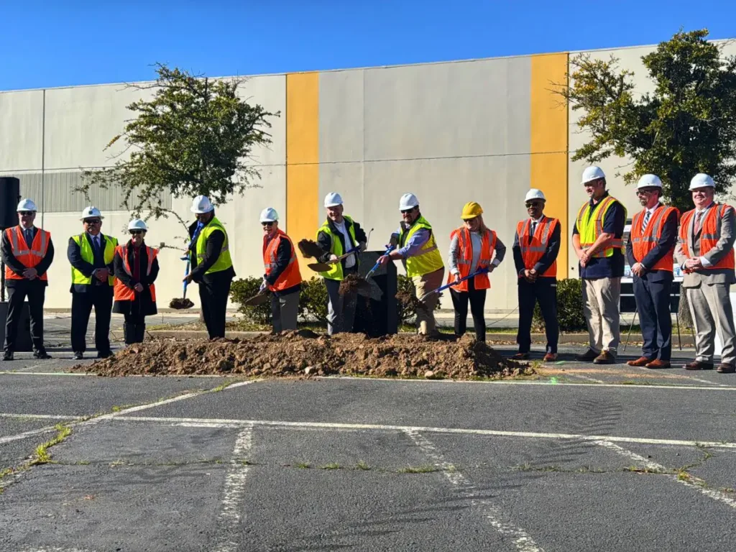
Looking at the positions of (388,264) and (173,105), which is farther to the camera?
(173,105)

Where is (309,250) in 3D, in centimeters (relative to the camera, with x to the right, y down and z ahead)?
(-73, -32, 1059)

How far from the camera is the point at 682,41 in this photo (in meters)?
15.7

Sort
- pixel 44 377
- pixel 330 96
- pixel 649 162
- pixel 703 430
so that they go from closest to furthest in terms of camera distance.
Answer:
1. pixel 703 430
2. pixel 44 377
3. pixel 649 162
4. pixel 330 96

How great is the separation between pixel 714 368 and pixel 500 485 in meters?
5.79

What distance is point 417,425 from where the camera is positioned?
603cm

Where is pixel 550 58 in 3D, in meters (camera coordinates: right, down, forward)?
(4.78, -5.71, 22.16)

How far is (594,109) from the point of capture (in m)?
16.1

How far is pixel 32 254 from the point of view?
36.8ft

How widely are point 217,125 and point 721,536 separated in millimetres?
13748

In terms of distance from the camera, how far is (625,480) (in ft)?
14.9

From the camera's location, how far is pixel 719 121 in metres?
15.6

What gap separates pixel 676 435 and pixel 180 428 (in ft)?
11.1

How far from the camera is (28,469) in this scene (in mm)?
4801

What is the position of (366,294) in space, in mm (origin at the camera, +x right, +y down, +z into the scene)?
(-14, 233, 10750)

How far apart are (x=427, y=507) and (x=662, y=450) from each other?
193 centimetres

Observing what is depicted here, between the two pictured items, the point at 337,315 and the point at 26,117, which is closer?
the point at 337,315

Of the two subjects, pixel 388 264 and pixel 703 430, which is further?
pixel 388 264

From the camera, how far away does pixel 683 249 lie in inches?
372

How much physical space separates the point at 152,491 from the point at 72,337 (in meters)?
7.18

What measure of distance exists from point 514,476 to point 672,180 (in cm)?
1260

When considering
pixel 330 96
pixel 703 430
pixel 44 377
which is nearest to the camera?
pixel 703 430

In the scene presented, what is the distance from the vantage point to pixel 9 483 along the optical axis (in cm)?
452
